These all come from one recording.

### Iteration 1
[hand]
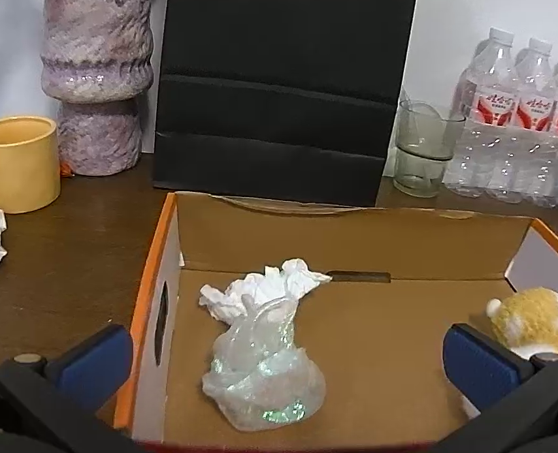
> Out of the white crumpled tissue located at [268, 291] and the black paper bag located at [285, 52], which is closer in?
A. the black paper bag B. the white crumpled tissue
B
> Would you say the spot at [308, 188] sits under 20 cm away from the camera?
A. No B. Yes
A
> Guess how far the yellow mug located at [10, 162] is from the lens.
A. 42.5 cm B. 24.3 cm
A
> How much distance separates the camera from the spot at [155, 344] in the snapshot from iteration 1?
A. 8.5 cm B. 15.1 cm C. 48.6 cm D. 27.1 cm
D

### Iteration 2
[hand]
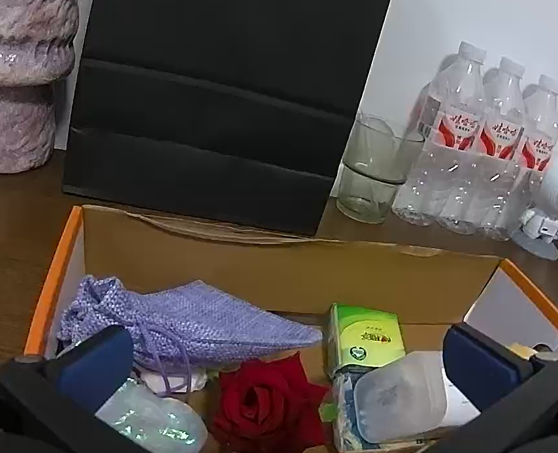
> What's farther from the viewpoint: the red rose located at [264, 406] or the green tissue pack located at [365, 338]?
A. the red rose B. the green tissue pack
B
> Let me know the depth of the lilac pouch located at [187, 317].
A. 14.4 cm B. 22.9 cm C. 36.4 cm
B
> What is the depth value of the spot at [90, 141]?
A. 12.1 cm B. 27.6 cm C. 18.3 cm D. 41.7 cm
D
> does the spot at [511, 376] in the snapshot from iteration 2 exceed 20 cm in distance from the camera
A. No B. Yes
A
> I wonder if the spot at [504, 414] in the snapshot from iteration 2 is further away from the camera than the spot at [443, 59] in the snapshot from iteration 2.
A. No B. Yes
A
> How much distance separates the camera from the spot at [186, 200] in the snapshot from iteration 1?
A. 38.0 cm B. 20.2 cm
A
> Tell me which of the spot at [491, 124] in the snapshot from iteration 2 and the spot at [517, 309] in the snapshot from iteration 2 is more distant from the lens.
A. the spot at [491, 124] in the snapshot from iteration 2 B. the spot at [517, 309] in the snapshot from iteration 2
A
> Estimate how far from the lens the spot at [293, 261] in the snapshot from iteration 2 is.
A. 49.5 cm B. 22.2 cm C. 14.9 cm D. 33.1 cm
D
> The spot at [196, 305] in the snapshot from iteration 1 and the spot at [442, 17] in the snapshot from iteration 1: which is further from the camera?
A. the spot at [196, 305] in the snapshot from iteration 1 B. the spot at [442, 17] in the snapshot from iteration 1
B
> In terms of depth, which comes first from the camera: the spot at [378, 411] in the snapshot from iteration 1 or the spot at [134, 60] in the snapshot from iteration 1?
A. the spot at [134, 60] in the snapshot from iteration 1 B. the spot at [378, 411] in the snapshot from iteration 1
B
